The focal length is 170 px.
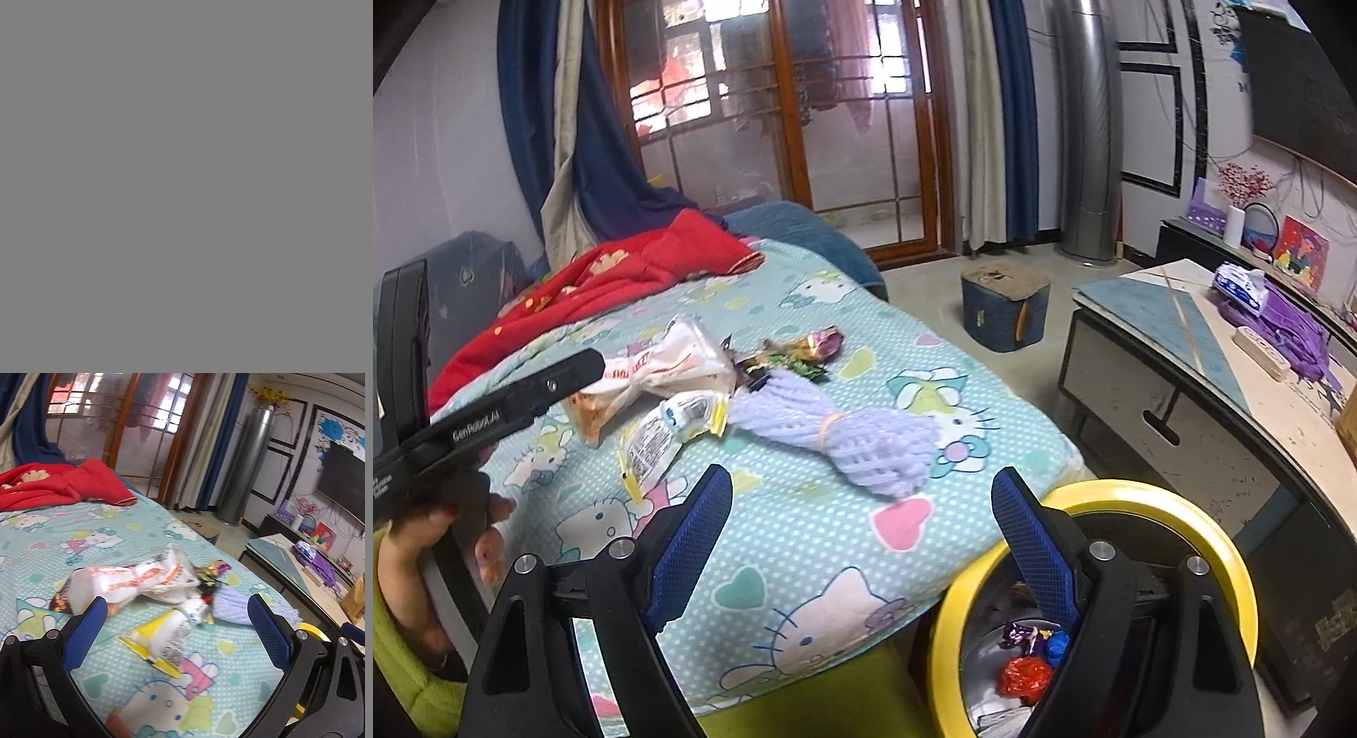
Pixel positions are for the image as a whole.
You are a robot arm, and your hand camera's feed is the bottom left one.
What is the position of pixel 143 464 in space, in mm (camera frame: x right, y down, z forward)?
(-436, -1048, 1761)

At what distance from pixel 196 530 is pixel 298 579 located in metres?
0.813

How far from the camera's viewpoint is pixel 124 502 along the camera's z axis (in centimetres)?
45.4

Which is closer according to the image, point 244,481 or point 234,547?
point 234,547

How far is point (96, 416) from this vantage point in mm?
1078

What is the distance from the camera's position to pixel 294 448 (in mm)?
1667

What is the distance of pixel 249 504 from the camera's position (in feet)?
7.929

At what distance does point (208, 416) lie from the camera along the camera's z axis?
5.035ft

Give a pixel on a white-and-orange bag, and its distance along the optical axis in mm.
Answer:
(136,581), 179 mm

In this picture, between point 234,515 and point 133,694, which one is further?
point 234,515

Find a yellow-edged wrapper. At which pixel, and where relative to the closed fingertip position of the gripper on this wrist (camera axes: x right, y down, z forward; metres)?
[167, 634], offset (-0.009, 0.048, 0.031)

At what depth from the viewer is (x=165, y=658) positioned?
155 mm

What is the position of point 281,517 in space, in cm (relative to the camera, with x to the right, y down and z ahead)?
(131.3, -49.2, 197.6)

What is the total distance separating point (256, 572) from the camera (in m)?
0.875

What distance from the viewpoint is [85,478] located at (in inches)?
15.33

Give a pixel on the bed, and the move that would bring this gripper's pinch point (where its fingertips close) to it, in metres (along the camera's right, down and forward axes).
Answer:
(35,553), offset (-0.242, -0.035, 0.083)

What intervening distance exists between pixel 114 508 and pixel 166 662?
0.404m

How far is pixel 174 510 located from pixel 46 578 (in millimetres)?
2092

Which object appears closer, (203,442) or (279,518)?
(203,442)

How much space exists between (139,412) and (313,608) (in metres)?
2.148
